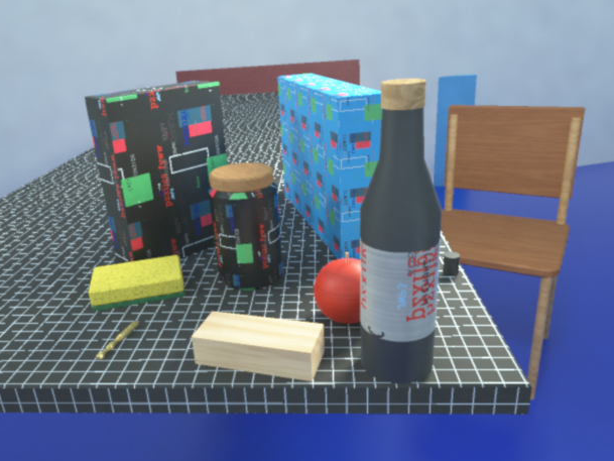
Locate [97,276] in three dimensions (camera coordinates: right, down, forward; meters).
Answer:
(-0.235, 0.052, 0.569)

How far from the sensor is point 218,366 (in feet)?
1.472

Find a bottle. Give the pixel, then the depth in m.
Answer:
(399, 244), 0.377 m

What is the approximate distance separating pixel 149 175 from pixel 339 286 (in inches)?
10.87

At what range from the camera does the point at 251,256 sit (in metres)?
0.557

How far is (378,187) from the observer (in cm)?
37.9

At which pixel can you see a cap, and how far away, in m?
[451, 263], 0.585 m

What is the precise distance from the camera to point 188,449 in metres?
1.532

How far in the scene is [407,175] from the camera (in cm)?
37.0

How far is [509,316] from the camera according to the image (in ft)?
7.105

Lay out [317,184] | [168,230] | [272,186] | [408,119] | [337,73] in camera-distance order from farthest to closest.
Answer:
[337,73]
[317,184]
[168,230]
[272,186]
[408,119]

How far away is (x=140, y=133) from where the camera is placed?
58.4 cm

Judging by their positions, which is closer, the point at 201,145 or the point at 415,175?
the point at 415,175

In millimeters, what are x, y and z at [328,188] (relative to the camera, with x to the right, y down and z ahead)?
(26, -52, 642)

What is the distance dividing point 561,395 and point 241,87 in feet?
5.527

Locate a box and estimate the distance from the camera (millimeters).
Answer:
(158, 166), 611 millimeters

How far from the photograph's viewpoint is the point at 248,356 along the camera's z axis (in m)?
0.436

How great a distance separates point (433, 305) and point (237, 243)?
227mm

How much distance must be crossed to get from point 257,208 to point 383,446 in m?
1.216

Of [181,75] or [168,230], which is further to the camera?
[181,75]
